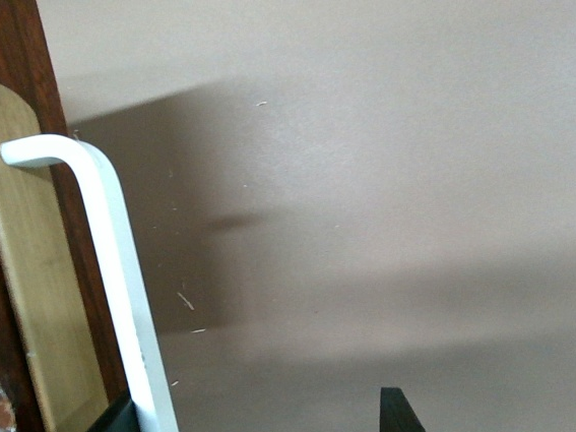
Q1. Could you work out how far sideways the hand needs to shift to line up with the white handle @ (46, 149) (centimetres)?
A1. left by 7.2 centimetres

